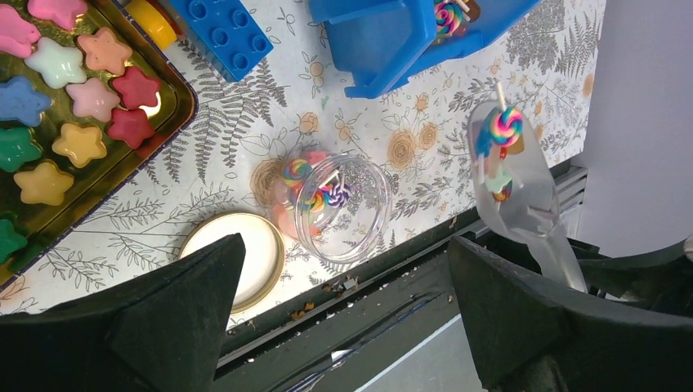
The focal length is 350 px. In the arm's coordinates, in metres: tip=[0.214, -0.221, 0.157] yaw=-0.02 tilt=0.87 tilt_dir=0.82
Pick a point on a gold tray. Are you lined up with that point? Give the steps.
Gold tray: pixel (42, 220)
Where the gripper would land if lowered straight down: (222, 182)
Gap right in the picture ≈ -0.105 m
Gap up in the picture ≈ -0.007 m
Picture right, in the arm's axes = (cos(yaw), sin(yaw)) = (cos(-0.02), sin(-0.02)) = (1.000, -0.020)
Picture up, in the arm's axes = (-sin(yaw), cos(yaw)) = (0.020, 1.000)
Move = gap right × picture right + gap up × picture up = -0.105 × (1.000, -0.020) + (-0.007) × (0.020, 1.000) = (-0.105, -0.005) m
Goal = tip + move = (0.214, -0.221) + (-0.105, -0.005) = (0.109, -0.226) m
Length of the move = √((-0.105)² + (-0.005)²) = 0.105 m
Lined up (within 0.02 m)? 0.105 ≥ 0.02, so no
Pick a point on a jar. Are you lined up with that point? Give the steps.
Jar: pixel (347, 220)
Where the gripper would land if lowered straight down: (222, 182)
Gap right in the picture ≈ 0.119 m
Gap up in the picture ≈ -0.054 m
Picture right, in the arm's axes = (cos(yaw), sin(yaw)) = (cos(-0.02), sin(-0.02)) = (1.000, -0.020)
Picture up, in the arm's axes = (-sin(yaw), cos(yaw)) = (0.020, 1.000)
Move = gap right × picture right + gap up × picture up = 0.119 × (1.000, -0.020) + (-0.054) × (0.020, 1.000) = (0.118, -0.056) m
Goal = tip + move = (0.214, -0.221) + (0.118, -0.056) = (0.332, -0.277) m
Length of the move = √(0.118² + (-0.056)²) = 0.131 m
Lined up (within 0.02 m)? 0.131 ≥ 0.02, so no
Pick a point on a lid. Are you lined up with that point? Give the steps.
Lid: pixel (263, 241)
Where the gripper would land if lowered straight down: (222, 182)
Gap right in the picture ≈ 0.029 m
Gap up in the picture ≈ -0.053 m
Picture right, in the arm's axes = (cos(yaw), sin(yaw)) = (cos(-0.02), sin(-0.02)) = (1.000, -0.020)
Picture up, in the arm's axes = (-sin(yaw), cos(yaw)) = (0.020, 1.000)
Move = gap right × picture right + gap up × picture up = 0.029 × (1.000, -0.020) + (-0.053) × (0.020, 1.000) = (0.028, -0.054) m
Goal = tip + move = (0.214, -0.221) + (0.028, -0.054) = (0.242, -0.275) m
Length of the move = √(0.028² + (-0.054)²) = 0.061 m
Lined up (within 0.02 m)? 0.061 ≥ 0.02, so no
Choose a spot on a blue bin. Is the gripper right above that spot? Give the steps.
Blue bin: pixel (381, 30)
Where the gripper would land if lowered straight down: (222, 182)
Gap right in the picture ≈ 0.085 m
Gap up in the picture ≈ 0.104 m
Picture right, in the arm's axes = (cos(yaw), sin(yaw)) = (cos(-0.02), sin(-0.02)) = (1.000, -0.020)
Picture up, in the arm's axes = (-sin(yaw), cos(yaw)) = (0.020, 1.000)
Move = gap right × picture right + gap up × picture up = 0.085 × (1.000, -0.020) + 0.104 × (0.020, 1.000) = (0.087, 0.102) m
Goal = tip + move = (0.214, -0.221) + (0.087, 0.102) = (0.301, -0.119) m
Length of the move = √(0.087² + 0.102²) = 0.134 m
Lined up (within 0.02 m)? 0.134 ≥ 0.02, so no
